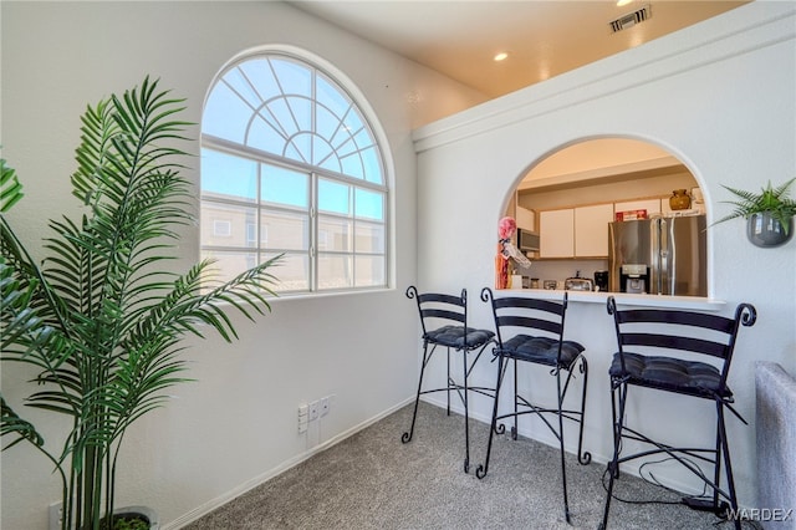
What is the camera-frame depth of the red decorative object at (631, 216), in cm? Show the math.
Edges: (615, 217), (647, 213)
Physical span across the line of sight ≈ 40.2 cm
Span in pixels = sqrt((647 - 615)^2 + (217 - 213)^2) = 32 px
Focal length ≈ 330 px
Distance from the camera = focal length * physical span / span in pixels = 330 * 40.2 / 32 = 414.6 cm
